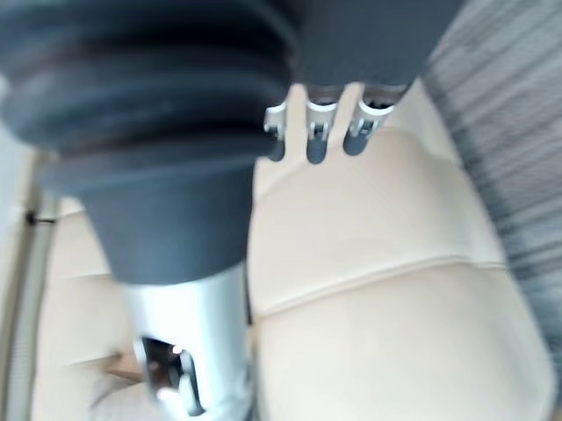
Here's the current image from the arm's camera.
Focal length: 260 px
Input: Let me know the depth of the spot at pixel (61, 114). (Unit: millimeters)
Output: around 48 mm
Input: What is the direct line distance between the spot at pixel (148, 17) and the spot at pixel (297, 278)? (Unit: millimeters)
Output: around 350 mm
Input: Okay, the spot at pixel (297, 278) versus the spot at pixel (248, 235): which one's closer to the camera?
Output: the spot at pixel (248, 235)
